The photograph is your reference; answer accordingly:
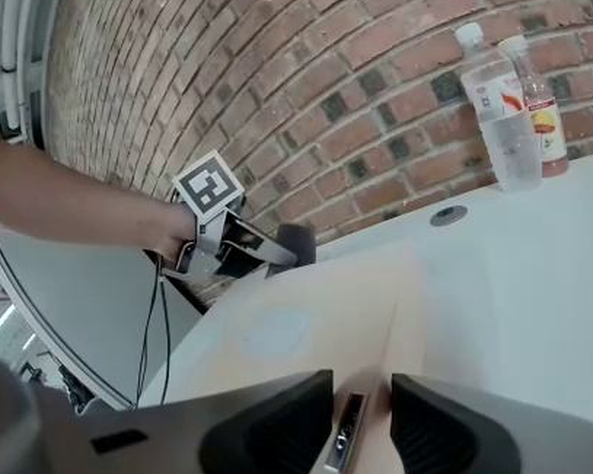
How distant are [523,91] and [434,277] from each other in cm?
26.8

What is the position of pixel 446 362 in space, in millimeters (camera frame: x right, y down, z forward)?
(104, 91, 118)

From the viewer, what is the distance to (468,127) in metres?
0.27

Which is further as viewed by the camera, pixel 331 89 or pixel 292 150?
pixel 292 150

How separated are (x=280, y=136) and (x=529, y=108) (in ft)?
1.40

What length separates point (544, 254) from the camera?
0.381ft

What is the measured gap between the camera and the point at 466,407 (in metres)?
0.05

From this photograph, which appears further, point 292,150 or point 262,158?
point 262,158

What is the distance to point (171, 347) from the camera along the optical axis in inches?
34.87

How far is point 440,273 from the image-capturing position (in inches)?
7.72

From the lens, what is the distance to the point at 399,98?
0.30 metres

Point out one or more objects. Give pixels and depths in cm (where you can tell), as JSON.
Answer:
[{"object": "bottles", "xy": [519, 105], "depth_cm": 15.6}, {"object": "brick wall", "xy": [330, 18]}]

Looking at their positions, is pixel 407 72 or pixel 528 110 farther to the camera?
pixel 407 72

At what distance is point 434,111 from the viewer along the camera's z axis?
0.28 meters

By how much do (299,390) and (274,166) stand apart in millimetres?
469

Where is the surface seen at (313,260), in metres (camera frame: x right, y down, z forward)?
(0.027, 0.038, 0.357)

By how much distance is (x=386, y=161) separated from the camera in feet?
1.20

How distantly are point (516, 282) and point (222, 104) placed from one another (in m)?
0.60
